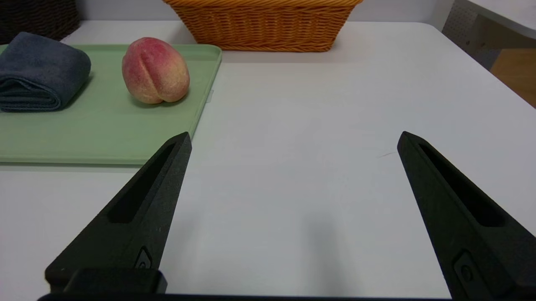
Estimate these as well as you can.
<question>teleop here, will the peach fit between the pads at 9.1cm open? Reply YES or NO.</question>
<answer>YES</answer>
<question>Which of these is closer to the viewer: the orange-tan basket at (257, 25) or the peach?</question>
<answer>the peach</answer>
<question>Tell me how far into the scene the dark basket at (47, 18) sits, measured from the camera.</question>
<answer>about 47.1cm</answer>
